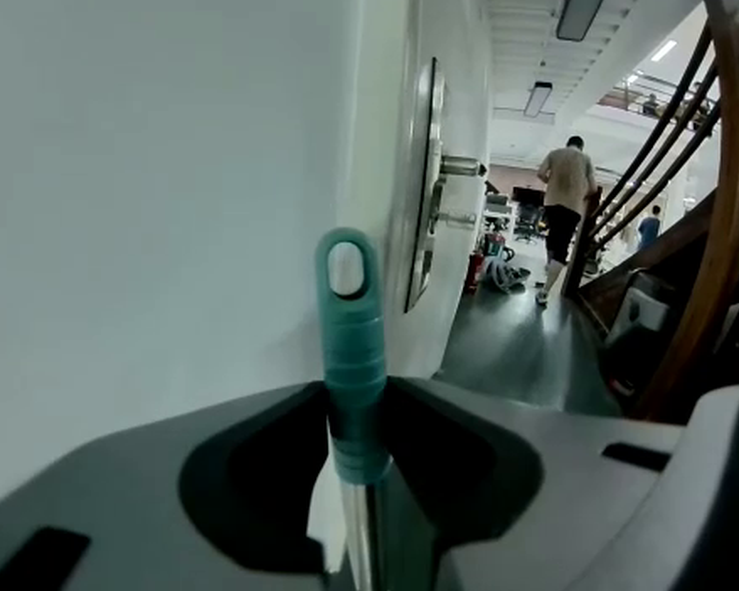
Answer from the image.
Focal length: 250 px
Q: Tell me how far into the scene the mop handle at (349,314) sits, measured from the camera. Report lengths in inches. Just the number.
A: 3.7
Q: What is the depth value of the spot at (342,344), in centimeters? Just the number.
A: 9.6
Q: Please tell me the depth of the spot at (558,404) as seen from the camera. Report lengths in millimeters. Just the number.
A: 1278
